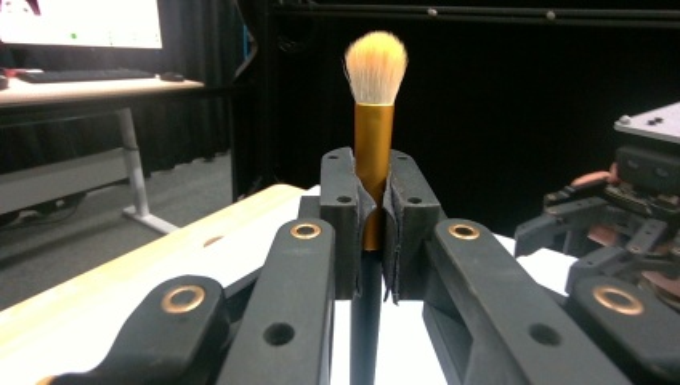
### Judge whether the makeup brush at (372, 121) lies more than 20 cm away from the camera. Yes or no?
no

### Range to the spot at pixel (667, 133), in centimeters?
Depth: 24.4 cm.

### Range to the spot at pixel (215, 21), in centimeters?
Roughly 227.7 cm from the viewpoint.

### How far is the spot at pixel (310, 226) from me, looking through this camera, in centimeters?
Somewhere near 7.9 cm.

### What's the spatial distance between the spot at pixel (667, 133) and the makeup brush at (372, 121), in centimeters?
Close to 26.7 cm.

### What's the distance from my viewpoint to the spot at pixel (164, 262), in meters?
It's about 0.477 m away.

